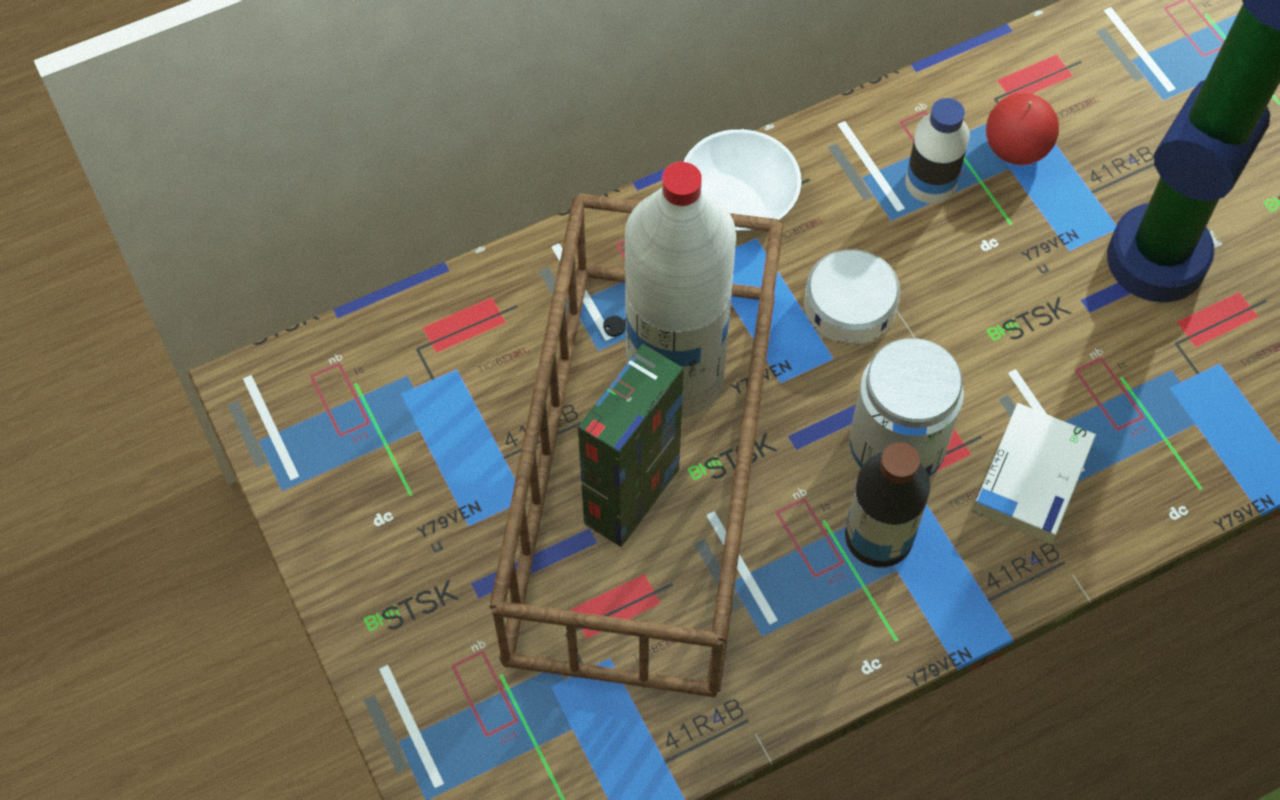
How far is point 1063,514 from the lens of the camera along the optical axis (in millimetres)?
1600

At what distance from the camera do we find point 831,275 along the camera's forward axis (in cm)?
169.6

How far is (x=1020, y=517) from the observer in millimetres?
1598

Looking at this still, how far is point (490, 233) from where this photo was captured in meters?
2.199

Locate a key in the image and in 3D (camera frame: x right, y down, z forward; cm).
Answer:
(614, 326), at (-2.3, -6.7, 170.7)

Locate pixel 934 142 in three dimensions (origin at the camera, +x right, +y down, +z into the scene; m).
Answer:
(0.267, -0.233, 1.701)

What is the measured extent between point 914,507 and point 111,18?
5.616 feet

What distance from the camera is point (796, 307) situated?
1721 mm

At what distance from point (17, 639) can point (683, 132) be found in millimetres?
1019

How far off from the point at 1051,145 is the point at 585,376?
491mm

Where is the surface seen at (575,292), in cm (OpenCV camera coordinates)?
(-5.7, -9.6, 166.8)

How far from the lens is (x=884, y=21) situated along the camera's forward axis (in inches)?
87.65

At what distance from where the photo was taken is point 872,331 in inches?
66.24

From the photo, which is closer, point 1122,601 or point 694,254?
point 694,254

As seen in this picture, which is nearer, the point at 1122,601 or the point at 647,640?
the point at 647,640

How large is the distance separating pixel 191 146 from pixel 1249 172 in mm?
1017

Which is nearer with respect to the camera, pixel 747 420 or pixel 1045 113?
pixel 747 420

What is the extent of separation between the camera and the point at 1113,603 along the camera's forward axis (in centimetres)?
231.8
